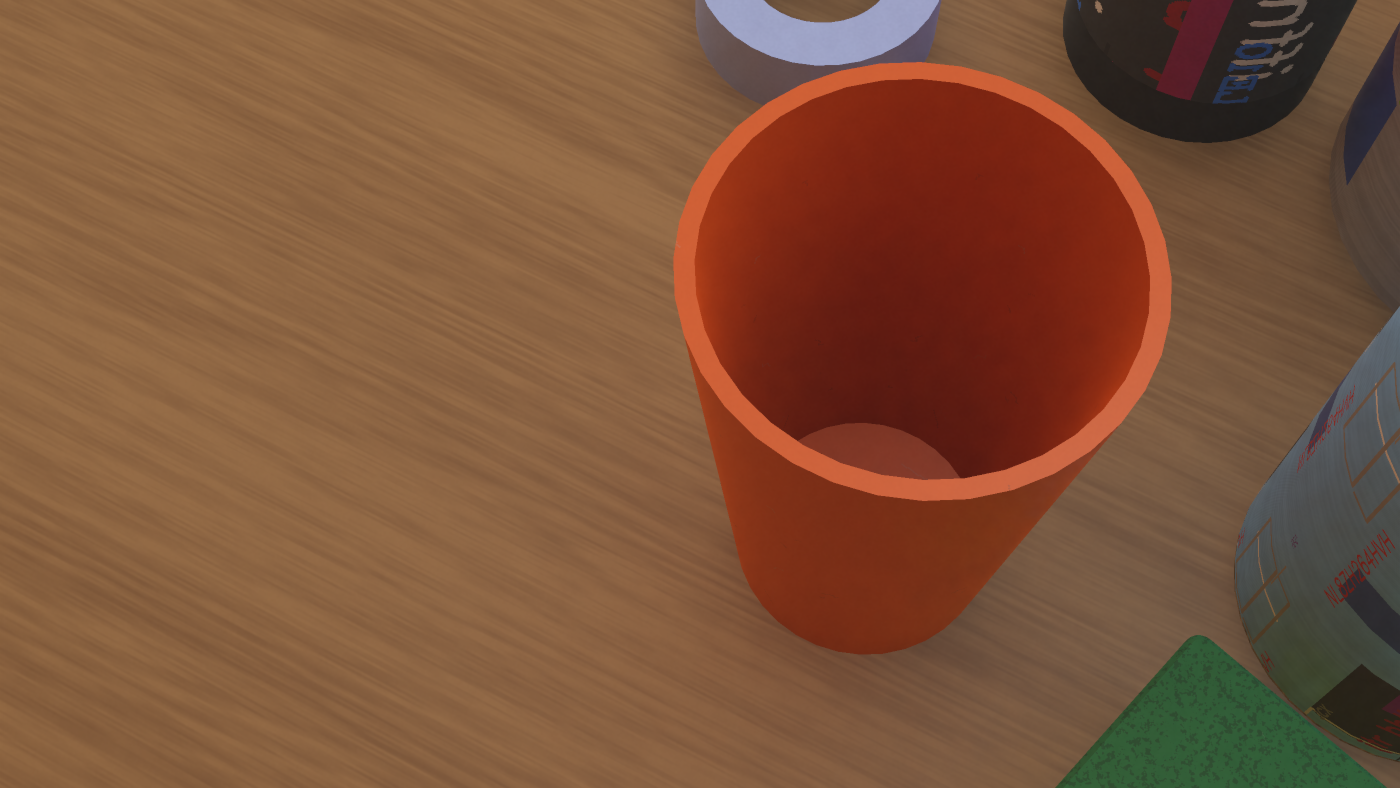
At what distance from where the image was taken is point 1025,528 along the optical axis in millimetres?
277

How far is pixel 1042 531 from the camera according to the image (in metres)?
0.352

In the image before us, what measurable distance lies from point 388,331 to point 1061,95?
0.153 metres

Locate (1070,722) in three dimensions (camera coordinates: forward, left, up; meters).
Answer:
(0.336, -0.069, -0.061)

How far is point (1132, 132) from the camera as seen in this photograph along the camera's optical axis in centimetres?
39.0

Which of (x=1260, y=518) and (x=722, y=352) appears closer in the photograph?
(x=722, y=352)

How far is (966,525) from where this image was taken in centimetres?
25.5

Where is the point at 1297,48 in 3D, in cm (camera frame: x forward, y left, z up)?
(36.1, -11.9, 6.9)

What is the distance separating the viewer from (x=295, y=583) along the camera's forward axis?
0.347 meters

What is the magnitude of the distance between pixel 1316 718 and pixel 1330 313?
0.289 feet

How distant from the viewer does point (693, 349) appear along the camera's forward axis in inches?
9.83

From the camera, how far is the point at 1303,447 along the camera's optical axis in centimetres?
31.0

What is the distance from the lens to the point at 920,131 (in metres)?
0.278

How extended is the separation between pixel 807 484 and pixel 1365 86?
0.183 meters

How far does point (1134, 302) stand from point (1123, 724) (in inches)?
3.05

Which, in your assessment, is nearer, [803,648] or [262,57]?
[803,648]

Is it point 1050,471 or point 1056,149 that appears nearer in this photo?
point 1050,471
